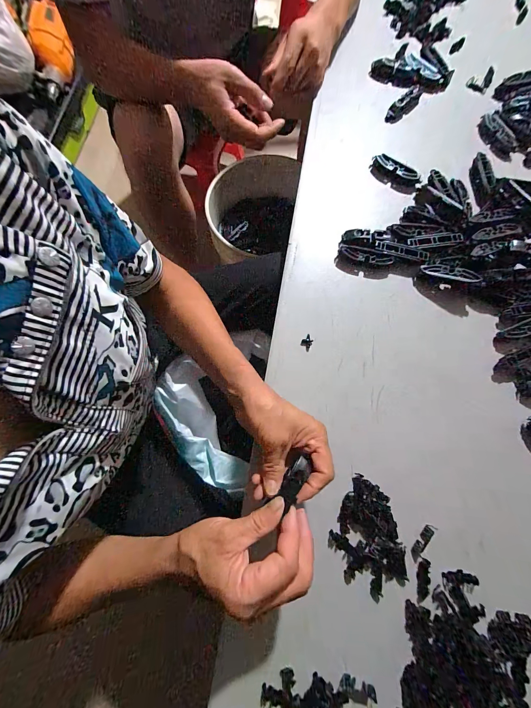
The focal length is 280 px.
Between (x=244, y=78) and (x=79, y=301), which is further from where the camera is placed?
(x=244, y=78)

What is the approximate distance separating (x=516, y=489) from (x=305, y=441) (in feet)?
0.92

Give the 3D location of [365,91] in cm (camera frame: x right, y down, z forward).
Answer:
(17.3, -45.4, 48.5)

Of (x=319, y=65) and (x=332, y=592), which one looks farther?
(x=319, y=65)

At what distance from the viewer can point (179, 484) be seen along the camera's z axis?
48.7cm

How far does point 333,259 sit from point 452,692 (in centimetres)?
49.4

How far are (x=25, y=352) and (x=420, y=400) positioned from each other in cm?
39.9

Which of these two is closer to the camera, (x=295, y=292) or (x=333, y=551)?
(x=333, y=551)

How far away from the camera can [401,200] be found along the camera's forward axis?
431 millimetres

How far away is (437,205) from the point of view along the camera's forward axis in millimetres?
410

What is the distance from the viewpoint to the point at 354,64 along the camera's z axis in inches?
19.50

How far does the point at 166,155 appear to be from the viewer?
583 mm

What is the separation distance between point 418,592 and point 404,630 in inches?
1.55

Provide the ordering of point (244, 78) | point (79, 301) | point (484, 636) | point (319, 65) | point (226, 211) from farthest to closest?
point (226, 211)
point (319, 65)
point (244, 78)
point (484, 636)
point (79, 301)

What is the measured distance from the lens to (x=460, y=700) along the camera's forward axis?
0.28 metres

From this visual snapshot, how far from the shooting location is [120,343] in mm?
234

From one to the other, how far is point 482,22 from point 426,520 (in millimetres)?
885

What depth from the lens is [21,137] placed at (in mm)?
168

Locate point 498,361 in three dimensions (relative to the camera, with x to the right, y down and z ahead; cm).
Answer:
(30.8, 0.9, 37.0)

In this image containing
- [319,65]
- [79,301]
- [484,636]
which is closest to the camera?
[79,301]

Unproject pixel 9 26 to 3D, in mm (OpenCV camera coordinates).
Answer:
(-739, -946, 807)

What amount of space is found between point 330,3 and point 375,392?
2.090 ft

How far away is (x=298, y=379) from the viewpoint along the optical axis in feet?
1.21
